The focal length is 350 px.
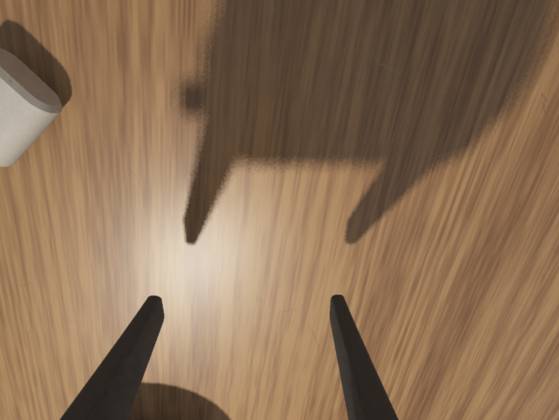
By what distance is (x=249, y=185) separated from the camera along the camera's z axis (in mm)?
157

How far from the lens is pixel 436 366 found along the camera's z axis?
20.3 cm

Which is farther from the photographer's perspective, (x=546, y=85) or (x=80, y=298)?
(x=80, y=298)

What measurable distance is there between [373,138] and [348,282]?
0.075 m

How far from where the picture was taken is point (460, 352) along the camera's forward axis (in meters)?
0.199

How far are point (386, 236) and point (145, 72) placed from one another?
0.423 ft

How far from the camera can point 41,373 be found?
20.2 centimetres

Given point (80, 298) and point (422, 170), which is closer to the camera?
point (422, 170)

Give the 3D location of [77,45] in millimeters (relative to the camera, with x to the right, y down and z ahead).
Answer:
(-78, -63, 133)

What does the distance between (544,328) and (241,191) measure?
0.603ft

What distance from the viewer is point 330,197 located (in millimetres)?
160

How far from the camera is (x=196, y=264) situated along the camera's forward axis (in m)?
0.173

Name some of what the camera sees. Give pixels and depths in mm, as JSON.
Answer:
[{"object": "charger", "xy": [14, 107], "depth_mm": 125}]

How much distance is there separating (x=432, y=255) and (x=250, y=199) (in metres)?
0.095

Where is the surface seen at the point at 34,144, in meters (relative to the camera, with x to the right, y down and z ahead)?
(-0.105, -0.028, 0.148)

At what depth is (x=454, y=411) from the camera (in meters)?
0.219

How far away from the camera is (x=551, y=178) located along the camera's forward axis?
0.157 meters

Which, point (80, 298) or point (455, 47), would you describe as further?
point (80, 298)
